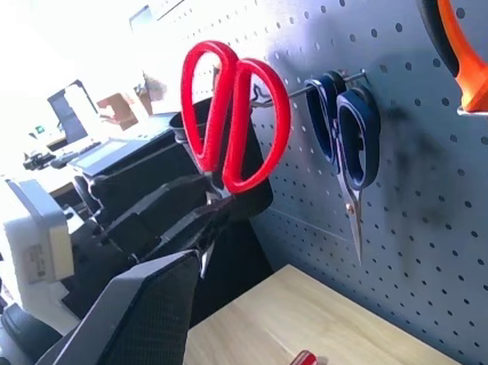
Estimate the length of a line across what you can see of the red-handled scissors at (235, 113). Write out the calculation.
True size ~ 7.7 cm
Endpoints: (235, 55), (235, 193)
Apparent size = 193 - 55 = 138 px
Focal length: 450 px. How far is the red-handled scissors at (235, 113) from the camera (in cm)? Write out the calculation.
Distance = focal length * true size / apparent size = 450 * 7.7 / 138 = 25.1 cm
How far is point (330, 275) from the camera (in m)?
0.59
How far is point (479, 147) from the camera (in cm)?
26.5
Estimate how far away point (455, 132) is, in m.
0.28
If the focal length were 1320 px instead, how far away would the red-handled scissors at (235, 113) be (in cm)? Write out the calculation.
Distance = focal length * true size / apparent size = 1320 * 7.7 / 138 = 73.7 cm
